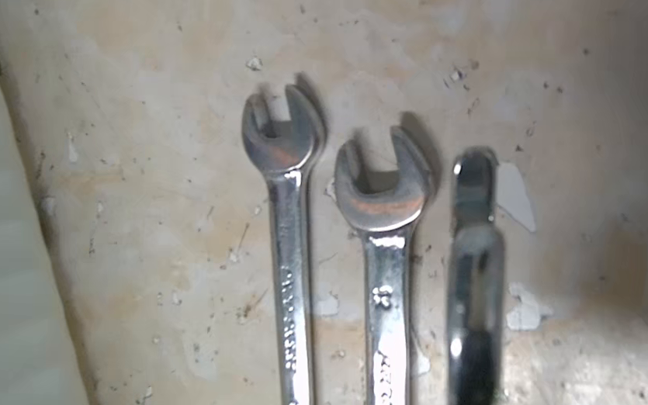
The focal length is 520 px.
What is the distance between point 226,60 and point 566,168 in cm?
9.6

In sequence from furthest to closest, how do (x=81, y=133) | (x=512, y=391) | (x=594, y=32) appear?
(x=81, y=133), (x=512, y=391), (x=594, y=32)

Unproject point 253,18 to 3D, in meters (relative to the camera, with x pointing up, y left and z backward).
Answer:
(0.046, 0.017, -0.147)

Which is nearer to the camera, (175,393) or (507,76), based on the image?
(507,76)

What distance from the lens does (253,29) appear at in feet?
0.48

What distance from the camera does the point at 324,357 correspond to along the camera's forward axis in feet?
0.51

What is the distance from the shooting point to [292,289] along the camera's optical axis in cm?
15.2

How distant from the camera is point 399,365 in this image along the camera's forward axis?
139mm

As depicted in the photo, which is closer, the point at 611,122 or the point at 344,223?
the point at 611,122

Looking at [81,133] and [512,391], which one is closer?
[512,391]

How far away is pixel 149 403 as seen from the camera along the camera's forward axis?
0.644 feet

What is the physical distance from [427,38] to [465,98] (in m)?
0.02

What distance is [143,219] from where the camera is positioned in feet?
0.59

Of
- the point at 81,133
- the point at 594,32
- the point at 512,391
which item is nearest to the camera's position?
the point at 594,32

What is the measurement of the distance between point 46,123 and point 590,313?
0.18m

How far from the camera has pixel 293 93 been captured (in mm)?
141

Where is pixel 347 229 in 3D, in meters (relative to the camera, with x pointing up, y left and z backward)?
(-0.007, -0.008, -0.144)

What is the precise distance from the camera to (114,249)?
0.19m

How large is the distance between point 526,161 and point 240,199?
0.08 meters

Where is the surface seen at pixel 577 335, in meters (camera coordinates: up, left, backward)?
(-0.030, -0.061, -0.116)

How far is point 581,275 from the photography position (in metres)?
0.11

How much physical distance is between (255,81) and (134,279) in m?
0.08

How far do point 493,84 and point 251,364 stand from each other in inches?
4.26
